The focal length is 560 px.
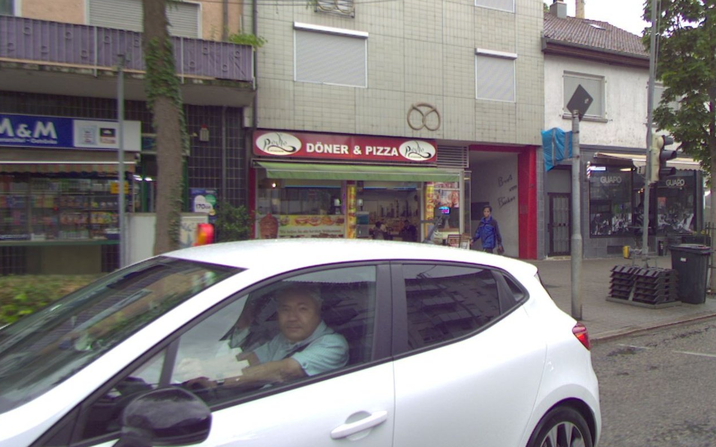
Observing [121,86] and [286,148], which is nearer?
[121,86]

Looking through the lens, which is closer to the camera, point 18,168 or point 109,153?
point 18,168

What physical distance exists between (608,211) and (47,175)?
1673 centimetres

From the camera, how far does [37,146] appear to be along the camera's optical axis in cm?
1312

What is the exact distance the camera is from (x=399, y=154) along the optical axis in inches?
629

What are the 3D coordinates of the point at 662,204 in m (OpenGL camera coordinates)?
(11.28, 0.68, -19.73)

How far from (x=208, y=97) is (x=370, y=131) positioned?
14.2 feet

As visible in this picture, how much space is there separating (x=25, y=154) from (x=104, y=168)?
181 centimetres

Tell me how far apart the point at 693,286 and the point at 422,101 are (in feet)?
28.8

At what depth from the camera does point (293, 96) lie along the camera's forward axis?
48.7 ft

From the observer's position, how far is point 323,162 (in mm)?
15097

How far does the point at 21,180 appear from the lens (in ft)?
43.3

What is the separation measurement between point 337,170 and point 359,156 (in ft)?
6.50

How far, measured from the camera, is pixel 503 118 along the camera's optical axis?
56.0 ft

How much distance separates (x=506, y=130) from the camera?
17089 mm

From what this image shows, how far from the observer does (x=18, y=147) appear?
12988mm

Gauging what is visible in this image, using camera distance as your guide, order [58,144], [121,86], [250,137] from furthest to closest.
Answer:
[250,137]
[58,144]
[121,86]

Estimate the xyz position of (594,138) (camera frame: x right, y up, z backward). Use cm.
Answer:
(819, 284, -1857)

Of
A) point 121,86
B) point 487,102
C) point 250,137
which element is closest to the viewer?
point 121,86

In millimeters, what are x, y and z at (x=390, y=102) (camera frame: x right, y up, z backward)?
(932, 3302, -15765)

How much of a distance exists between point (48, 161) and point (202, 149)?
3.42 m

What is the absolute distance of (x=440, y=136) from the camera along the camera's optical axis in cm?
1642

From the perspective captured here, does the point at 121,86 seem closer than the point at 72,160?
Yes
